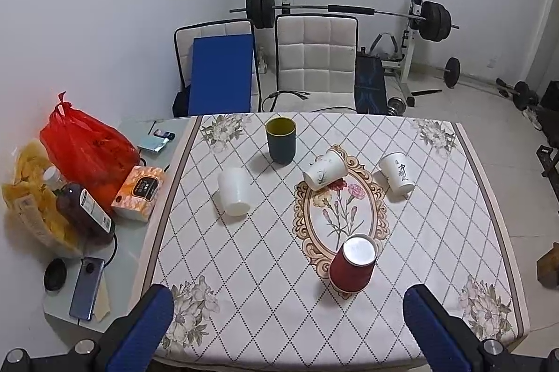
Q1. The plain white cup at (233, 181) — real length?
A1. I make the plain white cup at (233, 181) about 110mm.

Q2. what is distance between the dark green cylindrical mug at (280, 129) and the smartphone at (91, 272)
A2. ~594mm

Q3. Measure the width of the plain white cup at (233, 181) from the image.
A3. 68mm, roughly.

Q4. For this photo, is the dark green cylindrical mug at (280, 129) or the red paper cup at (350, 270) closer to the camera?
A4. The closer one is the red paper cup.

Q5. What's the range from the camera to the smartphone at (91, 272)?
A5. 567mm from the camera.

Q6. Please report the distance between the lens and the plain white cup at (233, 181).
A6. 633mm, roughly.

